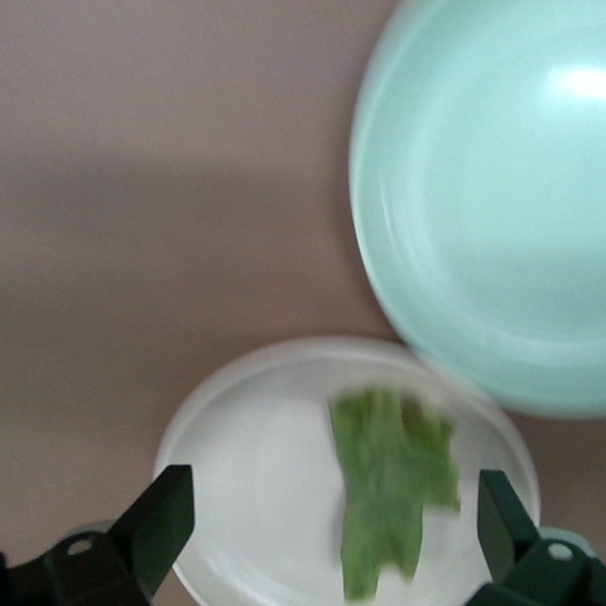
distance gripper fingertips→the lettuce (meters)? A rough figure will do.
roughly 0.10 m
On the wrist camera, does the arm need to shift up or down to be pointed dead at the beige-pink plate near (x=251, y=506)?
down
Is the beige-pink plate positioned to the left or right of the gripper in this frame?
left
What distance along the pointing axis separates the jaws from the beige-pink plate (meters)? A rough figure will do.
roughly 0.11 m
